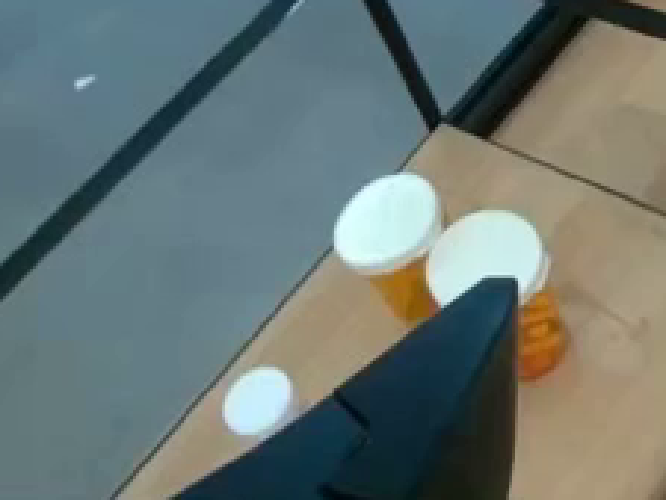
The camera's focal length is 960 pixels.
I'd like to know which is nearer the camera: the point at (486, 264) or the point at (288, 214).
The point at (486, 264)
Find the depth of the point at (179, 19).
~2.22m
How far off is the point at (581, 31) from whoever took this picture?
~0.56m
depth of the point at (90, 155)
~2.06m
